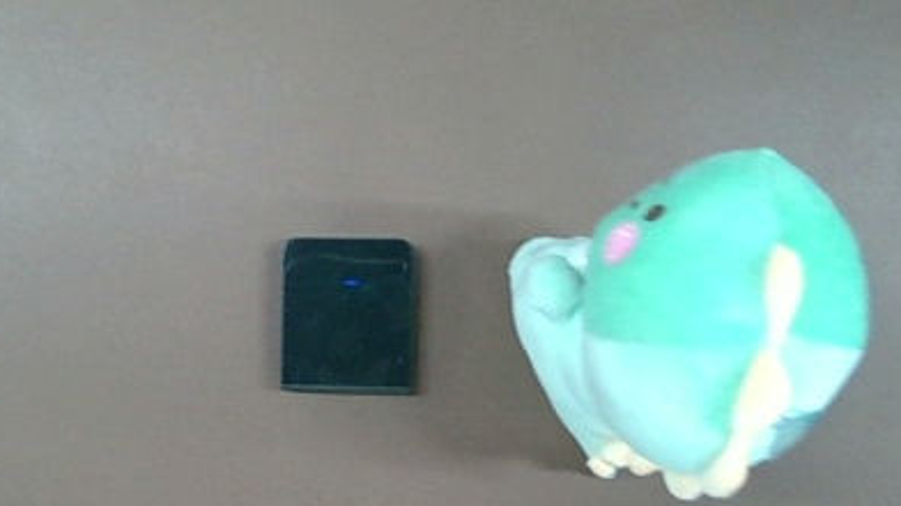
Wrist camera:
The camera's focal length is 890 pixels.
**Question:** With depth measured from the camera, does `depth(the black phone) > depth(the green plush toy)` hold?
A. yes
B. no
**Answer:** A. yes

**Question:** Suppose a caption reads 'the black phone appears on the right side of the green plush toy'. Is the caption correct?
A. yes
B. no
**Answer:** B. no

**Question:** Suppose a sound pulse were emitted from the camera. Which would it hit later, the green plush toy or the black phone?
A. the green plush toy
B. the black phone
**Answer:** B. the black phone

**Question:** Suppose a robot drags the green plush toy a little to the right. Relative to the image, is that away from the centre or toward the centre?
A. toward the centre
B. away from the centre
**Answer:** B. away from the centre

